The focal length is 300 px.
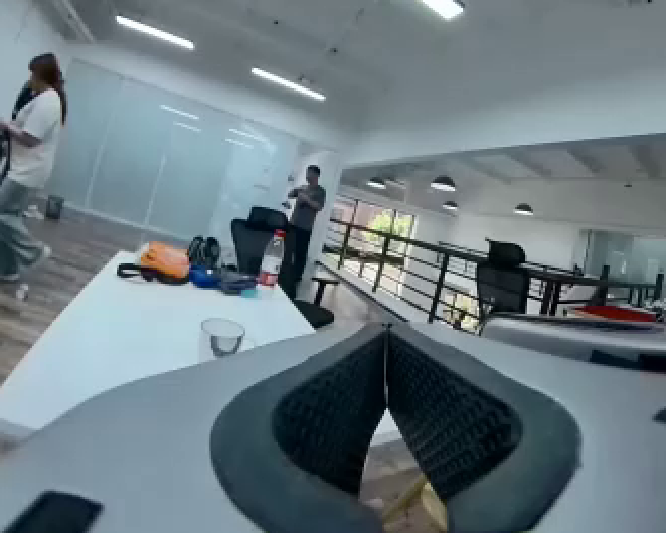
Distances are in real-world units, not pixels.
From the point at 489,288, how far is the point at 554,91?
199.4 cm

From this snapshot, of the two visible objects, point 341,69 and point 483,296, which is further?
point 341,69

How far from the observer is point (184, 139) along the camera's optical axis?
4677 millimetres

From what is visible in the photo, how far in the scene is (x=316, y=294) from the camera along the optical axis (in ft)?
7.241

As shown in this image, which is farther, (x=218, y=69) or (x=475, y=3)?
(x=218, y=69)

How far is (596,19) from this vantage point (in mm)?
1465

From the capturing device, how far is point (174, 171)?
4.741 meters

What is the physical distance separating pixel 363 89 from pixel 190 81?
3.139 metres

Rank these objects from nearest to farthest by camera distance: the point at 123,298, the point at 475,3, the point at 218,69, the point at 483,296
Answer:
1. the point at 123,298
2. the point at 483,296
3. the point at 475,3
4. the point at 218,69

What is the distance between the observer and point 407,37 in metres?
3.267

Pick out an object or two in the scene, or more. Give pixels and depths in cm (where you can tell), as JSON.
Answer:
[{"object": "cup", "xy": [224, 334], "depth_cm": 56.6}, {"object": "table", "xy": [99, 354]}]

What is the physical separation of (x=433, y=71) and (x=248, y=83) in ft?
11.079

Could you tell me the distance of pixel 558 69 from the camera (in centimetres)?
190.3

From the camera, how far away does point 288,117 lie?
5.322 m

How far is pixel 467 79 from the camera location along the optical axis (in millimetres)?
2946

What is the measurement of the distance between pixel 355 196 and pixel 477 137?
3351 millimetres

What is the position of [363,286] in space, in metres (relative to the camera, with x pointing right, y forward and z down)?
(0.463, 4.844, 0.321)

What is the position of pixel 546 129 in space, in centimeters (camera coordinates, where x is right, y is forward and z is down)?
(189.8, 209.2, -113.3)
